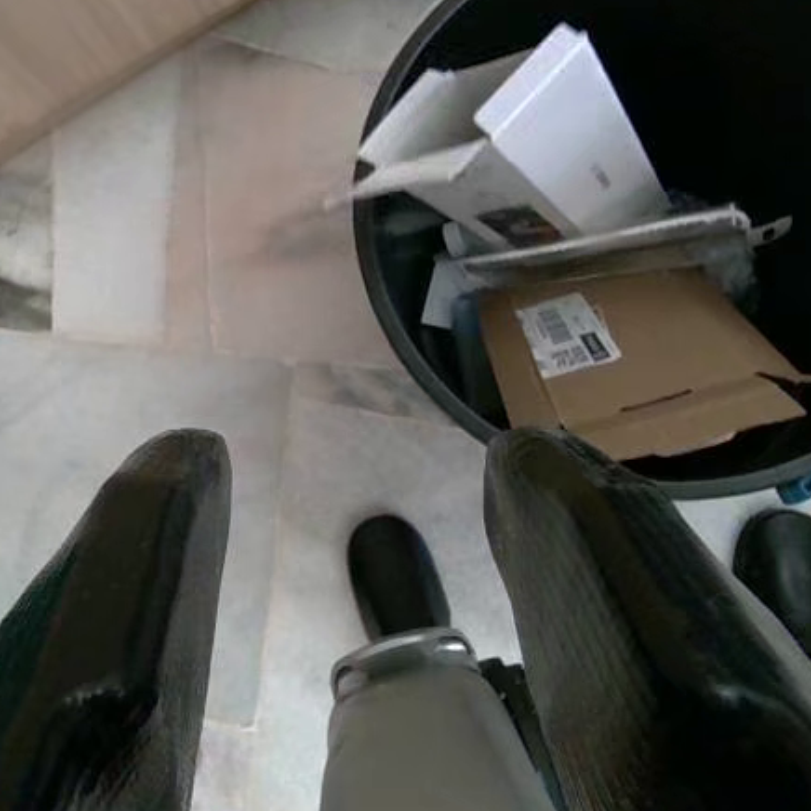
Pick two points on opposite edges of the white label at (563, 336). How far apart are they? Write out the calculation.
Real size: about 4.8 cm
Edge pixels: (530, 347), (603, 324)
Size in the image = sqrt((603 - 530)^2 + (347 - 324)^2) = 77 px
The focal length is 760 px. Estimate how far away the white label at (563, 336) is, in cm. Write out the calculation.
Depth = focal length * real size / size in the image = 760 * 4.8 / 77 = 47.4 cm
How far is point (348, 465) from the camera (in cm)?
65.1
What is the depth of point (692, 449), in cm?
38.7
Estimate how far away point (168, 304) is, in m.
0.692
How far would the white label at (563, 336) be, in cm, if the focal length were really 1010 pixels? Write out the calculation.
Depth = focal length * real size / size in the image = 1010 * 4.8 / 77 = 63.0 cm
